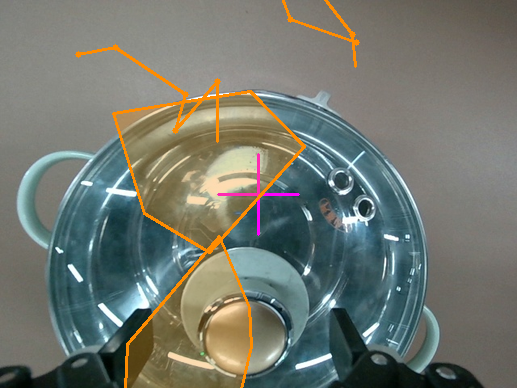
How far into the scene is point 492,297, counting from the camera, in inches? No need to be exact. 15
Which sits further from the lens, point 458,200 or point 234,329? point 458,200
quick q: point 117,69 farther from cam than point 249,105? yes
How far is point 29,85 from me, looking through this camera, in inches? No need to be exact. 12
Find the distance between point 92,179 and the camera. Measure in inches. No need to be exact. 7
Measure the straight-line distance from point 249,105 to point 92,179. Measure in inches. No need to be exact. 4
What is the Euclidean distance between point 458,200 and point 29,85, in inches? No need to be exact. 18
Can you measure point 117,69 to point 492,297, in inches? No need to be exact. 19
